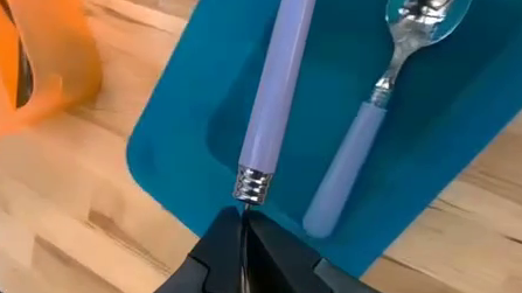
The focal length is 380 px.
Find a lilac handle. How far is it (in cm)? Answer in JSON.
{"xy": [333, 192], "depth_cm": 21.2}
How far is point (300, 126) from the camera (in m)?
0.226
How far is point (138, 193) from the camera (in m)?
0.290
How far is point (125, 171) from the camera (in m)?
0.291
